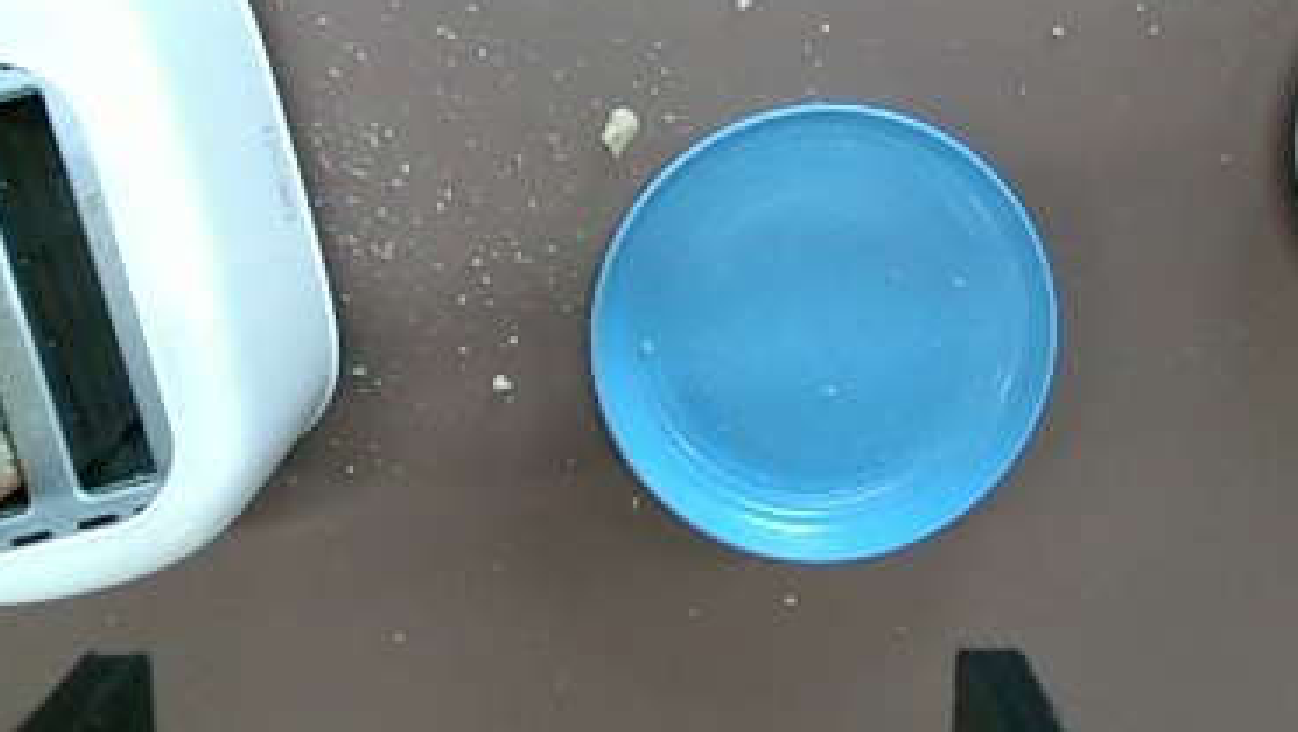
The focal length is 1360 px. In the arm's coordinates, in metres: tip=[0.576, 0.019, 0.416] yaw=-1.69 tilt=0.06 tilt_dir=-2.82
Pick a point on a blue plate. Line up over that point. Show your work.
Blue plate: at (823, 299)
Going straight down, the gripper lands at: (596, 173)
Gap right in the image ≈ 0.097 m
Gap up in the image ≈ -0.057 m
Image right, in the arm's axes = (cos(yaw), sin(yaw)) = (cos(-1.69), sin(-1.69)) = (-0.119, -0.993)
Image up, in the arm's axes = (-sin(yaw), cos(yaw)) = (0.993, -0.119)
Move = gap right * image right + gap up * image up = 0.097 * (-0.119, -0.993) + (-0.057) * (0.993, -0.119) = (-0.068, -0.090) m
Target = tip + move = (0.576, 0.019) + (-0.068, -0.090) = (0.508, -0.071) m
Length of the move = sqrt((-0.068)^2 + (-0.090)^2) = 0.113 m
Lined up already (within 0.02 m)? 0.113 >= 0.02, so no
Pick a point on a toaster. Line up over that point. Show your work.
Toaster: at (54, 54)
Going straight down, the gripper lands at: (596, 173)
Gap right in the image ≈ -0.161 m
Gap up in the image ≈ 0.064 m
Image right, in the arm's axes = (cos(yaw), sin(yaw)) = (cos(-1.69), sin(-1.69)) = (-0.119, -0.993)
Image up, in the arm's axes = (-sin(yaw), cos(yaw)) = (0.993, -0.119)
Move = gap right * image right + gap up * image up = -0.161 * (-0.119, -0.993) + 0.064 * (0.993, -0.119) = (0.083, 0.152) m
Target = tip + move = (0.576, 0.019) + (0.083, 0.152) = (0.659, 0.171) m
Length of the move = sqrt(0.083^2 + 0.152^2) = 0.173 m
Lined up already (within 0.02 m)? 0.173 >= 0.02, so no
